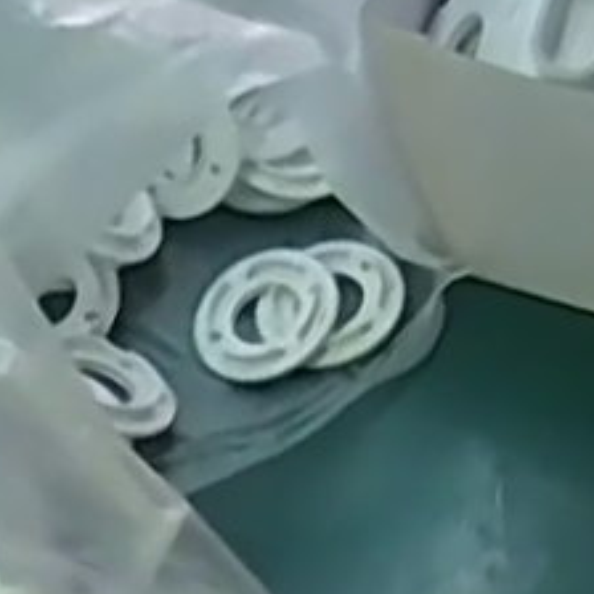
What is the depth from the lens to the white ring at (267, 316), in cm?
45.4
